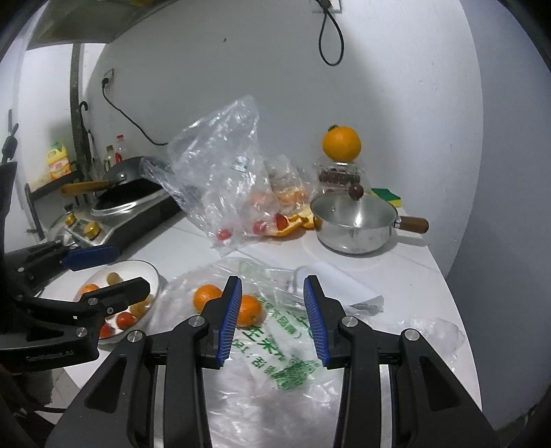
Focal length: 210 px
distance camera to pixel column 429, row 295 - 23.8 cm
real distance pixel column 351, row 207 to pixel column 267, row 155 - 35.7 cm
measured distance pixel column 429, row 295 to pixel column 449, row 158 - 49.2 cm
pixel column 395, row 126 depth value - 48.3 cm
pixel column 285, row 126 distance to camera - 57.6 cm
depth to pixel column 449, row 158 - 46.0 cm
pixel column 396, row 204 camera depth - 51.7 cm
